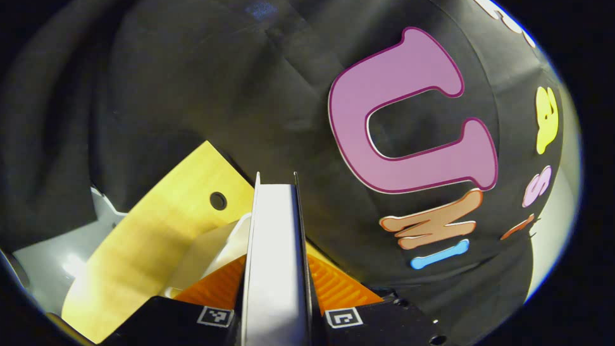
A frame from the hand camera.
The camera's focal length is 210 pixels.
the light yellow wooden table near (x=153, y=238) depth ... 28.7 centimeters
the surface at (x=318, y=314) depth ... 7.6 centimeters
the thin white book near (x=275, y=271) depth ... 10.9 centimeters
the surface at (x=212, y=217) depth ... 43.9 centimeters
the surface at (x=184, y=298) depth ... 7.0 centimeters
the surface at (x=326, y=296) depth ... 9.0 centimeters
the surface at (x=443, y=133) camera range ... 32.5 centimeters
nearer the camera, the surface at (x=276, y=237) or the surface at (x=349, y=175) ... the surface at (x=276, y=237)
